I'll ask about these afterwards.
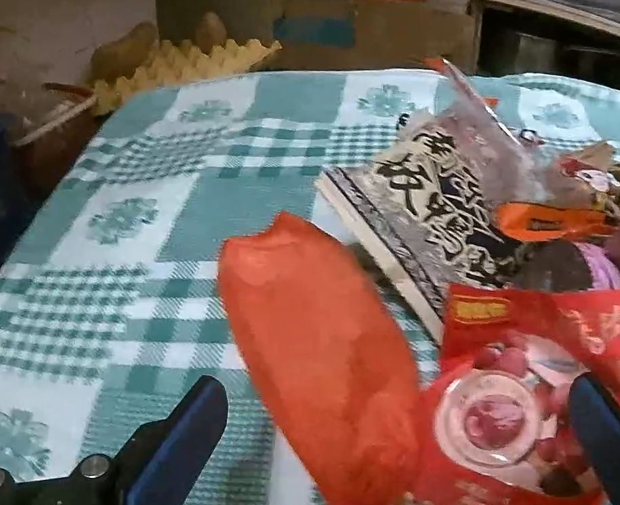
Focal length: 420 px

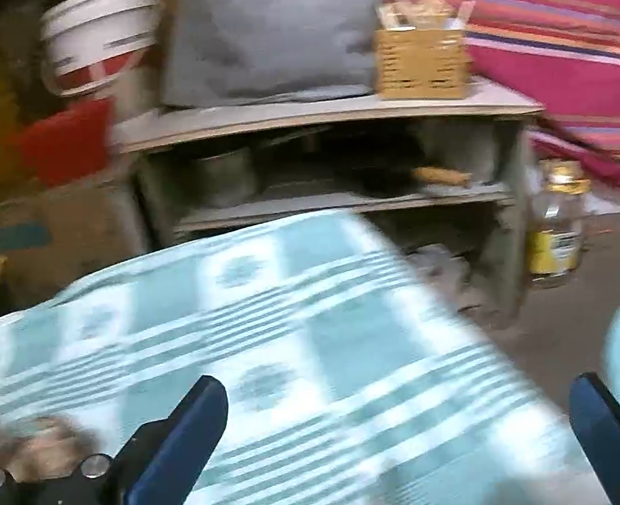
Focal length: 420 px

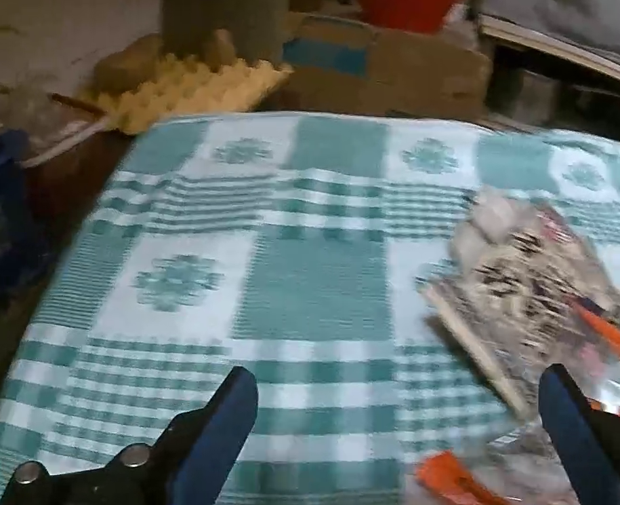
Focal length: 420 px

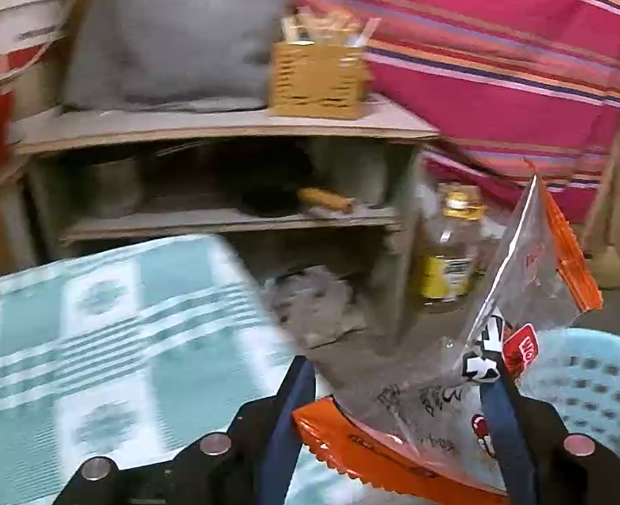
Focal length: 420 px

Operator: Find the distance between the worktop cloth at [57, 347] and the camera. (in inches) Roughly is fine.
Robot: Depth: 12 inches.
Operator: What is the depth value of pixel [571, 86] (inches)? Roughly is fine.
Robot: About 42 inches from the camera.
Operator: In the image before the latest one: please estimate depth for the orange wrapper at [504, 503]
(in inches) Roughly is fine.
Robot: 5 inches.
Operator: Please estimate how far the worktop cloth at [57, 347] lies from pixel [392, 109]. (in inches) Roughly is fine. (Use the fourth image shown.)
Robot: Straight line: 30 inches.
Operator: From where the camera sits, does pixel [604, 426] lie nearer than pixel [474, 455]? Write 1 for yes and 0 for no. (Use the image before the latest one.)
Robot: 1
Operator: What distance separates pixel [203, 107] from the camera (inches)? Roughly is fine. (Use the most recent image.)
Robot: Roughly 28 inches.
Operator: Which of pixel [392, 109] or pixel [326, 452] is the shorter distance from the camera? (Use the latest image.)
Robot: Going with pixel [326, 452].
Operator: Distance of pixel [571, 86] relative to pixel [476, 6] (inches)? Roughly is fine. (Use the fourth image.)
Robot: It's about 17 inches.
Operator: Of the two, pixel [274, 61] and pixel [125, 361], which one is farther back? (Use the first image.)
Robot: Pixel [274, 61] lies farther out.
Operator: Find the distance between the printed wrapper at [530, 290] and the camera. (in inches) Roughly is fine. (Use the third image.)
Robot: Maybe 7 inches.
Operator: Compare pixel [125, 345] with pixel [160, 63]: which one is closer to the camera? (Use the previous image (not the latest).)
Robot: The nearer one is pixel [125, 345].
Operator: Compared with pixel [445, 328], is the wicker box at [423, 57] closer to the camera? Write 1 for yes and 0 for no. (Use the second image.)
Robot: 0
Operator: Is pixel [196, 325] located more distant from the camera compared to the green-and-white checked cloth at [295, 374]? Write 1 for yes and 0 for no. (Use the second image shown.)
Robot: 1
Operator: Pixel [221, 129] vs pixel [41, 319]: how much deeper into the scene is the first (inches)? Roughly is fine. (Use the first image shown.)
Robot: Pixel [221, 129] is farther by 5 inches.
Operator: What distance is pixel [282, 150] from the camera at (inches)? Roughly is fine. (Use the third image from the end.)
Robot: About 41 inches from the camera.
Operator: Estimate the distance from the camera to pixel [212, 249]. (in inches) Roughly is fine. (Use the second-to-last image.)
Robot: Estimated at 10 inches.
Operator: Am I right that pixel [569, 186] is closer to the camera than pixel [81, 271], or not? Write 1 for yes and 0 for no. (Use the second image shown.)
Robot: 0
